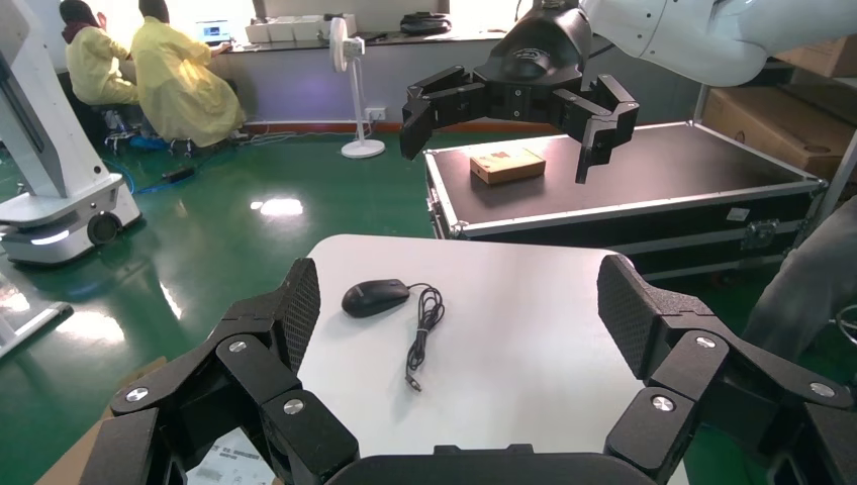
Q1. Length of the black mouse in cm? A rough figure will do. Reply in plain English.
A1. Around 10 centimetres, longest side.

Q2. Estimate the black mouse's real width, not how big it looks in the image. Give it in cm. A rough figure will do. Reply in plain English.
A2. I'd put it at 5 centimetres.

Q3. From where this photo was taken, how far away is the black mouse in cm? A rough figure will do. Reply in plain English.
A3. Roughly 69 centimetres.

